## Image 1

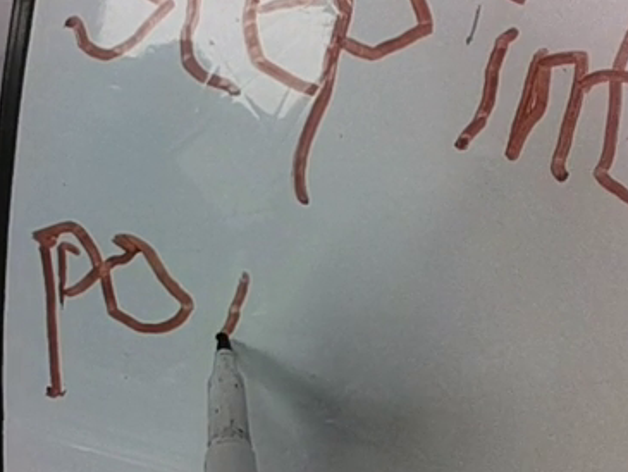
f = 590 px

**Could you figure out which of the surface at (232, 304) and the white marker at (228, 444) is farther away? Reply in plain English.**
The surface at (232, 304) is further.

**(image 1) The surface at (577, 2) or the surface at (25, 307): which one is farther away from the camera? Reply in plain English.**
The surface at (25, 307) is further away.

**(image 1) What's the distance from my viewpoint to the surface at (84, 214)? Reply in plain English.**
About 13.2 centimetres from the camera.

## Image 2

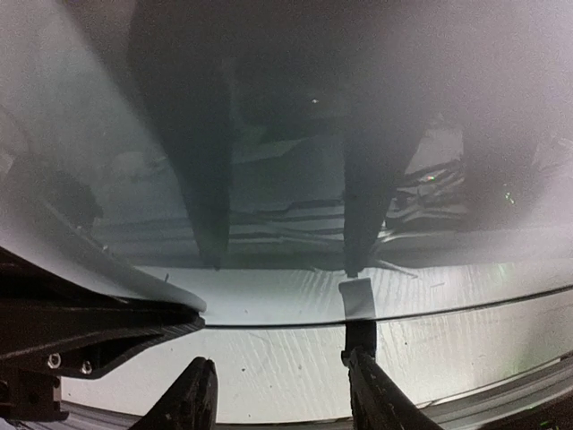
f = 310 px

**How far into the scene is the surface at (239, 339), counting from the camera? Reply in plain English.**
That's 16.9 centimetres.

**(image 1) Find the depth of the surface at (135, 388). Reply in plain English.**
The surface at (135, 388) sits about 14.2 centimetres away.

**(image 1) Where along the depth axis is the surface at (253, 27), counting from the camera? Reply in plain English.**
Around 11.8 centimetres.

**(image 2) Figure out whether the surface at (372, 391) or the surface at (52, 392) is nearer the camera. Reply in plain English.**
Going with the surface at (372, 391).

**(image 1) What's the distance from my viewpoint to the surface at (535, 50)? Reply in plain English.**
Maybe 11.2 centimetres.

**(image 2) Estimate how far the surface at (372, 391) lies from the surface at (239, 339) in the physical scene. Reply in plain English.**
About 11.5 centimetres apart.

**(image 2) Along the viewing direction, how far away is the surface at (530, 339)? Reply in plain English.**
Looks like 12.8 centimetres.

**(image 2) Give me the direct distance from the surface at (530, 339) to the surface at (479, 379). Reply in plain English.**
About 3.9 centimetres, straight-line.

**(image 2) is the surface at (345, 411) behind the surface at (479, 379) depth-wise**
yes

